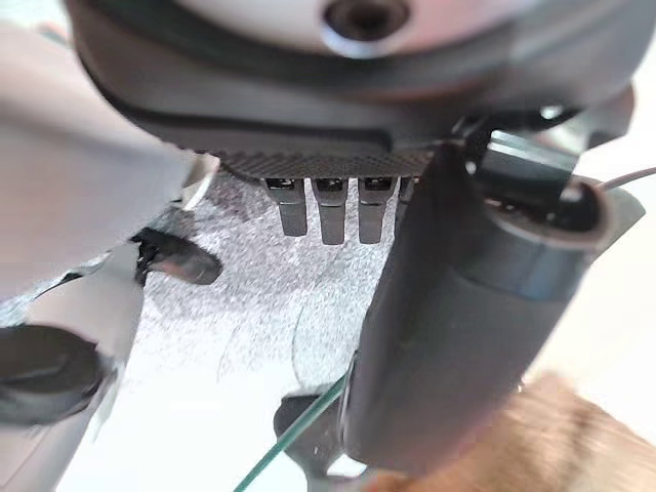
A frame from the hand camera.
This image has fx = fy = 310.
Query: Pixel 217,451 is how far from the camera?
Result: About 79.9 cm
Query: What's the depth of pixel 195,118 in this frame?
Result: About 5.4 cm
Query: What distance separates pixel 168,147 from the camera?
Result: About 16.2 cm
